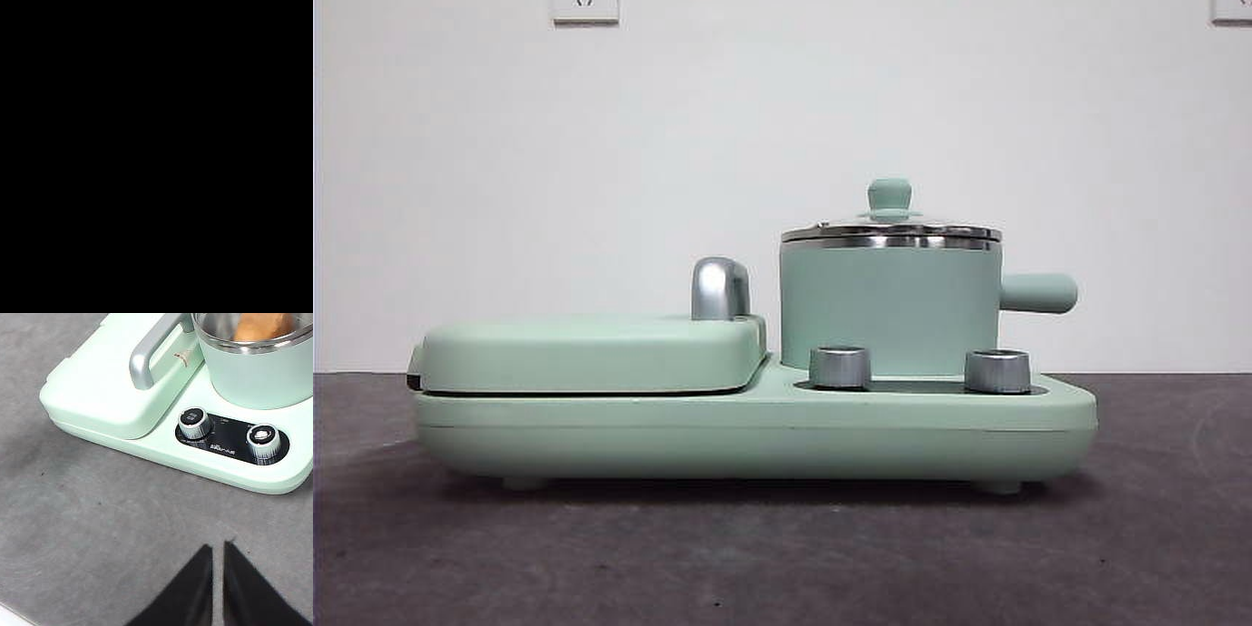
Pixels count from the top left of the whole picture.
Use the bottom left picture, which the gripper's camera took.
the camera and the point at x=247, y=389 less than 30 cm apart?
no
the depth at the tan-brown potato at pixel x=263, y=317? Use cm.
about 41.0 cm
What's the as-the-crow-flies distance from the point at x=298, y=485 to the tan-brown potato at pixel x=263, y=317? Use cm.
about 17.8 cm
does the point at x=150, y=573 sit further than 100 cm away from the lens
no
